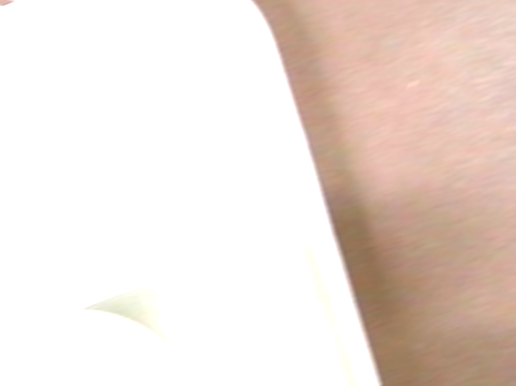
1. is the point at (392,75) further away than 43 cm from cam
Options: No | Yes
No
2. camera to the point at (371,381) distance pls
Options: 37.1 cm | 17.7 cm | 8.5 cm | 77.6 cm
17.7 cm
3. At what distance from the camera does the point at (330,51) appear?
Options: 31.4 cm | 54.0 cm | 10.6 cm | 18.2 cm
18.2 cm
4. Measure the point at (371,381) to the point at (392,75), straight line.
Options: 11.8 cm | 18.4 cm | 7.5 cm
7.5 cm
